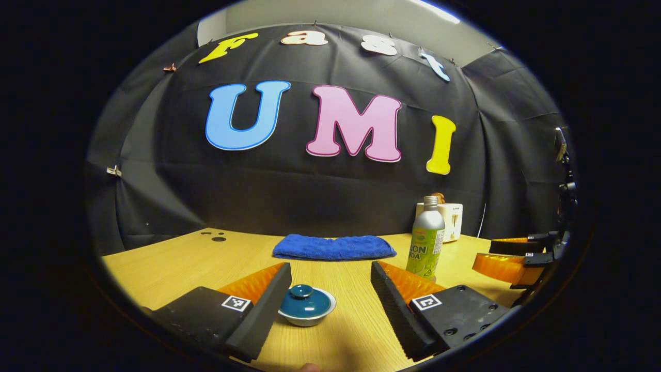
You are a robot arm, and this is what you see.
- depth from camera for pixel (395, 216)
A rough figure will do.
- 63 centimeters
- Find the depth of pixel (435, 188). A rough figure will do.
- 63 centimeters
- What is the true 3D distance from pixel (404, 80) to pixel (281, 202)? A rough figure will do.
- 84 centimeters
